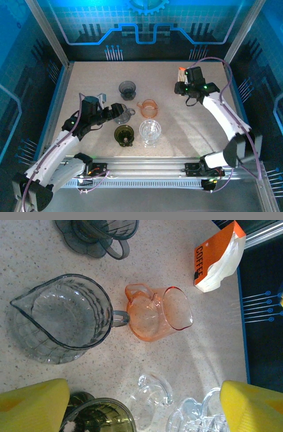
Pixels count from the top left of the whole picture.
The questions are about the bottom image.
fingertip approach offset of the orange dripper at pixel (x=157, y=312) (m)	0.19
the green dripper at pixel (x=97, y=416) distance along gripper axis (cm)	7
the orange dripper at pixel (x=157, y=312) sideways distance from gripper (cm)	right 2
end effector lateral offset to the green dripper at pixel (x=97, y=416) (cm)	left 6
